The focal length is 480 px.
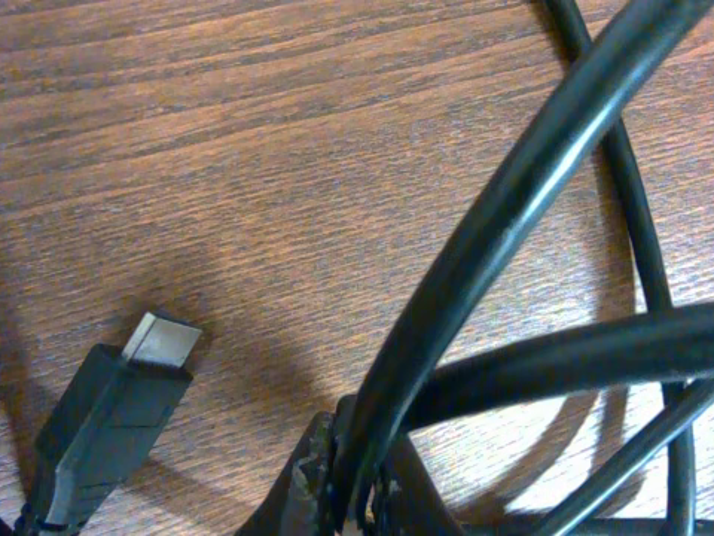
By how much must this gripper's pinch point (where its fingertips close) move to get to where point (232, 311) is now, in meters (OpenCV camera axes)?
(-0.029, -0.024, 0.013)

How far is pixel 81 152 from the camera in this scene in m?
0.10

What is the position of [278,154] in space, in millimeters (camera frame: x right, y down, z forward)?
(-18, -26, 110)

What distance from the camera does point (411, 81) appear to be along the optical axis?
115 mm

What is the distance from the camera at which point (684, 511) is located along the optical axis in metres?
0.12

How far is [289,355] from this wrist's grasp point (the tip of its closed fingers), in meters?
0.03

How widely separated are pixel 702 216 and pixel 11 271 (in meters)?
0.17

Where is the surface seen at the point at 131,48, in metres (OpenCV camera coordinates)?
(-0.048, -0.047, 0.104)

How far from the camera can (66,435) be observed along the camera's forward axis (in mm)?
90

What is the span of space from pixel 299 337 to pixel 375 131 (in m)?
0.05

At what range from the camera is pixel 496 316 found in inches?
4.74

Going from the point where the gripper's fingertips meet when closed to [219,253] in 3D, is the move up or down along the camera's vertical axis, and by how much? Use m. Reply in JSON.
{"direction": "up", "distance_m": 0.037}

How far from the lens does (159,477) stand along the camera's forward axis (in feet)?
0.35

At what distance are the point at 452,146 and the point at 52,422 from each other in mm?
104

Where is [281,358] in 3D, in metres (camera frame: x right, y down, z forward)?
(-0.017, 0.021, 0.111)

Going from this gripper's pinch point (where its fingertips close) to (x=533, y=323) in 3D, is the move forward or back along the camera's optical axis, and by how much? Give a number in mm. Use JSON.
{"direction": "forward", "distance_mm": 27}

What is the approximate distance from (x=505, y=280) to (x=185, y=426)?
83 millimetres

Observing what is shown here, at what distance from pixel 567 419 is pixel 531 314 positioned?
3.0 cm

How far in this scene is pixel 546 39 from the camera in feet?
0.40

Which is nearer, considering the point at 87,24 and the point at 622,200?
the point at 87,24

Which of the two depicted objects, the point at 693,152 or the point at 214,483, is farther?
the point at 693,152

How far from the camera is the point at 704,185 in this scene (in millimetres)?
132

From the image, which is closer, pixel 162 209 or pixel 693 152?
pixel 162 209

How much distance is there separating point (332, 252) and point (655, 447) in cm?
9.3

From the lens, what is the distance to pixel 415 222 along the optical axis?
11.6cm
